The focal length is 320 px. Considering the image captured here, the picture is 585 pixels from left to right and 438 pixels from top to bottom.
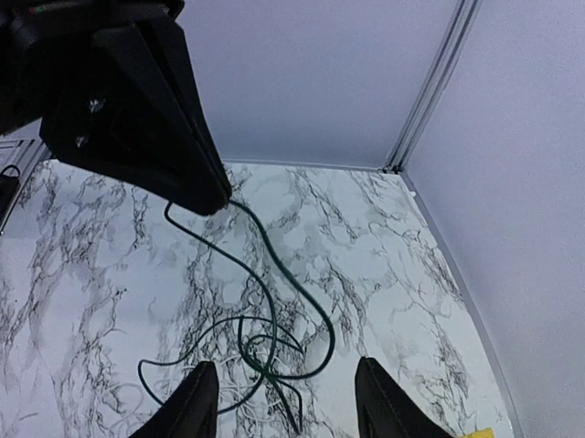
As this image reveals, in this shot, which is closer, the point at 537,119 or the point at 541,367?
the point at 541,367

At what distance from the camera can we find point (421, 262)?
462 mm

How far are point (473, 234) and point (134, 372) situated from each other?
0.520 metres

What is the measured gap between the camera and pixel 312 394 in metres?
0.300

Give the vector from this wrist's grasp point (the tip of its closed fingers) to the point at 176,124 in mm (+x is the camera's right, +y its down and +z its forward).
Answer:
(-39, -84, 10)

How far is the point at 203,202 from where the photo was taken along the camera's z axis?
0.123 metres

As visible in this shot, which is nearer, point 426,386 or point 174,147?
point 174,147

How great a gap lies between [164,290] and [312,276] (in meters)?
0.189

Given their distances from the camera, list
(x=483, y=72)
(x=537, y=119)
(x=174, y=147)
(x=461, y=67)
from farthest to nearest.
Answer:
1. (x=461, y=67)
2. (x=483, y=72)
3. (x=537, y=119)
4. (x=174, y=147)

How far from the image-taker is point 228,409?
273 millimetres

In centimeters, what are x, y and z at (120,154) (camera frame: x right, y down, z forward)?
(-6.8, -2.6, 11.7)

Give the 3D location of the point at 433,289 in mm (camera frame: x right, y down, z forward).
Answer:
(223, 110, 428)

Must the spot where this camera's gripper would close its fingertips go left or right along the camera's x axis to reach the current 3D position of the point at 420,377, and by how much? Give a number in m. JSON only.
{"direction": "right", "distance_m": 0.166}

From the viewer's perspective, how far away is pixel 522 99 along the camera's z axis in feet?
1.134

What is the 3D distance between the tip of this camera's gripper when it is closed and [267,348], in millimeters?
254

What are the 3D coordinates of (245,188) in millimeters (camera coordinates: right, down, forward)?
(-62, -44, 496)

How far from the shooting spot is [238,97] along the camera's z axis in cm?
50.9

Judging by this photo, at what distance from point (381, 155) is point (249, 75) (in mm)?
335

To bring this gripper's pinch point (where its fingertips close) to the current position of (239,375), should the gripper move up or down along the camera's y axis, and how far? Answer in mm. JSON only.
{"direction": "down", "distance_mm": 116}

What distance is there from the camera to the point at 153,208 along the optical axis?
1.416ft

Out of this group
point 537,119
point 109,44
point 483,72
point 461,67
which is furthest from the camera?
point 461,67

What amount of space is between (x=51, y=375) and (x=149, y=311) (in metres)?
0.141

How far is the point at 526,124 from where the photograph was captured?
1.134 feet

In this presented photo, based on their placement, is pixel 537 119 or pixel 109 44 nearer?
pixel 109 44

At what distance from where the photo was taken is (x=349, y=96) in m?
0.542

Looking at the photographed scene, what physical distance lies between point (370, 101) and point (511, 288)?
16.13 inches

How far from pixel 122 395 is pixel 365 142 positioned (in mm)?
598
